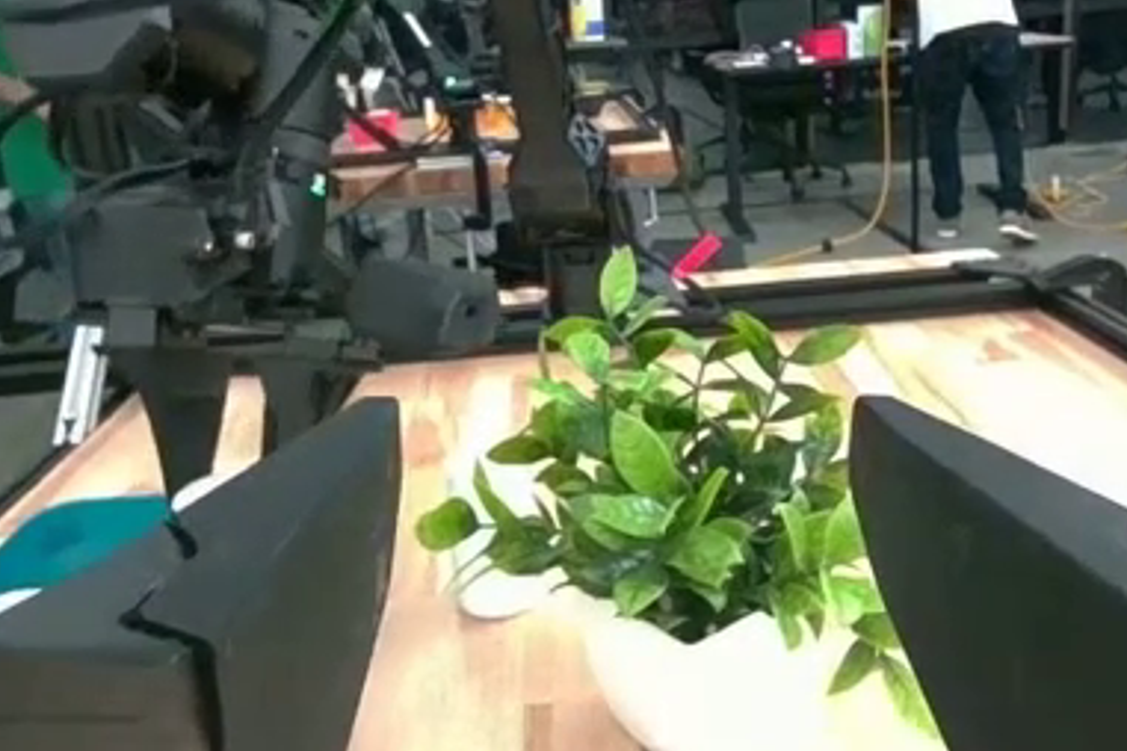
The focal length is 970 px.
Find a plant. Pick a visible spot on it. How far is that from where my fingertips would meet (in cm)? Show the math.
Where the fingertips would meet: pixel (649, 454), depth: about 10.9 cm
Plant: pixel (690, 524), depth: about 30.1 cm
Forward = object depth - fingertip depth = 30.1 - 10.9 = 19.2 cm
Right of the fingertips: about 3.1 cm
Down from the fingertips: about 5.5 cm
Total distance = sqrt(forward^2 + right^2 + down^2) = sqrt(19.2^2 + 3.1^2 + 5.5^2) = 20.2 cm
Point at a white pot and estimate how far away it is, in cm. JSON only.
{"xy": [717, 702], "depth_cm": 32.5}
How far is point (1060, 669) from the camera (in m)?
0.072
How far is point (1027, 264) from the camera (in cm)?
82.1
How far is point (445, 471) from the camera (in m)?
0.588
